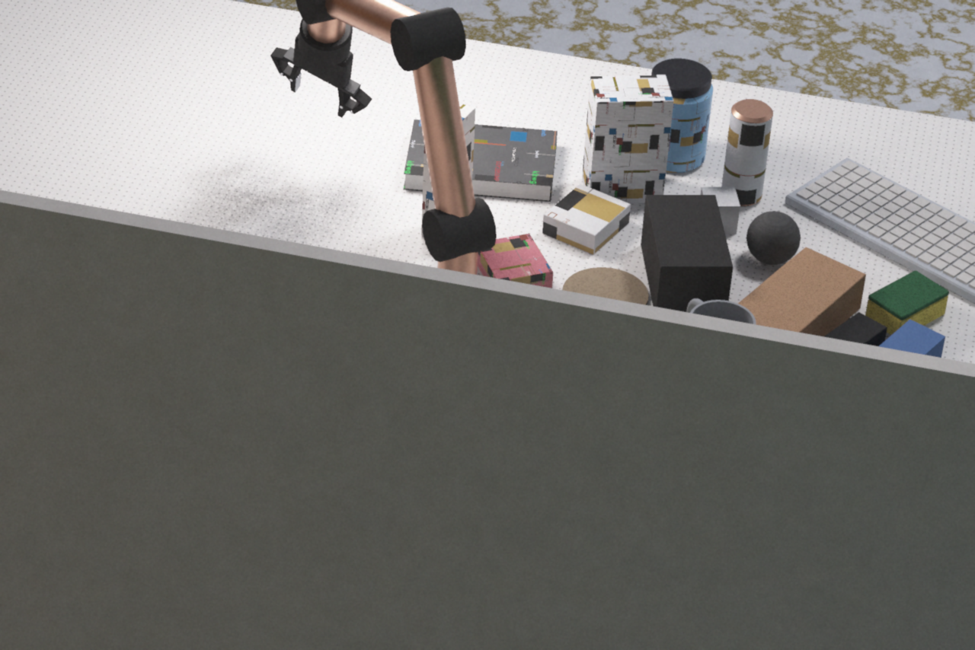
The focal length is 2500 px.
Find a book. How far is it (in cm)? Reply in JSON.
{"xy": [498, 162], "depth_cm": 320.6}
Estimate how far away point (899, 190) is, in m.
3.21
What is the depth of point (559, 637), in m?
2.66
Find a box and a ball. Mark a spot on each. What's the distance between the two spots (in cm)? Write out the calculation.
Box: at (685, 250), depth ≈ 298.2 cm
Ball: at (773, 237), depth ≈ 305.3 cm
Offset across the image ≈ 11.5 cm
Depth offset = 305.3 - 298.2 = 7.1 cm
Distance = √(offset across the image² + depth offset²) = √(11.5² + 7.1²) = 13.5 cm
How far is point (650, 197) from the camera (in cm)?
306.7
